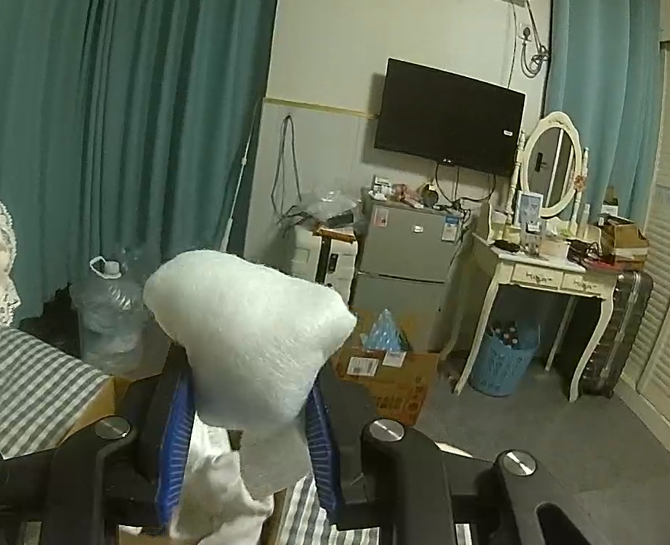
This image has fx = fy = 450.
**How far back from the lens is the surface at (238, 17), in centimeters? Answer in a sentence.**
The depth of the surface at (238, 17) is 188.1 centimeters.

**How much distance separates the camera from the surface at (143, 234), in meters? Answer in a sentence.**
From the viewpoint of this photo, the surface at (143, 234) is 2.184 meters away.

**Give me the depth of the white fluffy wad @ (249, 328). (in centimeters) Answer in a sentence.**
The depth of the white fluffy wad @ (249, 328) is 9.9 centimeters.

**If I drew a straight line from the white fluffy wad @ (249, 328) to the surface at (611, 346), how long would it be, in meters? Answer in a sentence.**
The 3D distance between the white fluffy wad @ (249, 328) and the surface at (611, 346) comes to 2.494 meters.

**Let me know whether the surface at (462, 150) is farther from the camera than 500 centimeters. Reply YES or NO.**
NO

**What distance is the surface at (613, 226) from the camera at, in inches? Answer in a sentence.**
Seen from the camera, the surface at (613, 226) lies at a depth of 78.5 inches.

